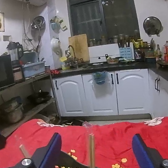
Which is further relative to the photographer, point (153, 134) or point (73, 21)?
point (73, 21)

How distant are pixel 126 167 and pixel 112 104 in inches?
55.16

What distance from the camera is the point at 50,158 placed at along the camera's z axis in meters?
0.082

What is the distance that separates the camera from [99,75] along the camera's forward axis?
1.582 metres

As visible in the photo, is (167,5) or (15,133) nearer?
(15,133)

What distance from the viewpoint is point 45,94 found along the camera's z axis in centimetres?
178.3

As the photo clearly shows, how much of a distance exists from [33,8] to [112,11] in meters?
1.336

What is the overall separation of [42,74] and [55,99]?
40.3 centimetres

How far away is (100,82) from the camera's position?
62.24 inches

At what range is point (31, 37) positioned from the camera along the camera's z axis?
1.950m

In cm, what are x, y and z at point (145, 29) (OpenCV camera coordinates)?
(92.7, -89.3, 180.4)

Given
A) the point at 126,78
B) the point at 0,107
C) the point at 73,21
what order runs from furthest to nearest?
the point at 73,21, the point at 126,78, the point at 0,107

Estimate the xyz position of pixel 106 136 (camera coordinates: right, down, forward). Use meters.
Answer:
(0.086, 0.200, 0.480)

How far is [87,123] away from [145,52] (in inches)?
52.92

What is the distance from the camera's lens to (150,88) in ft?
4.699

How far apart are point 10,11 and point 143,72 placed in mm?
1985

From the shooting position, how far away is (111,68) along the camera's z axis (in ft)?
5.179

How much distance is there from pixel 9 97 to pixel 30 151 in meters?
1.274

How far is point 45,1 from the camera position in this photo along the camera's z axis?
1.830m

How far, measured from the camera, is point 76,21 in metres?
2.313

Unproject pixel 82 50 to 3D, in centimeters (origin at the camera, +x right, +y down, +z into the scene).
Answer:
(-3.5, -55.7, 217.7)

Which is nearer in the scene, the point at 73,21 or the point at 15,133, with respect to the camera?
the point at 15,133

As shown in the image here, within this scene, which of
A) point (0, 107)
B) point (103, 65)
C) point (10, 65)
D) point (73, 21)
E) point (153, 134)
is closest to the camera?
point (153, 134)
